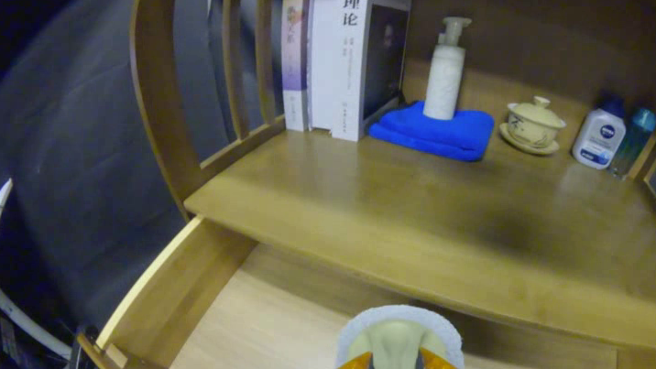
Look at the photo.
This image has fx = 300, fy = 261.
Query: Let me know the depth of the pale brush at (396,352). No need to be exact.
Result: 12 centimetres
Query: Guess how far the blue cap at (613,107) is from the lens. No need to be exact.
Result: 25 centimetres
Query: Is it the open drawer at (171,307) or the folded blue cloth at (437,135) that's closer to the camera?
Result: the open drawer
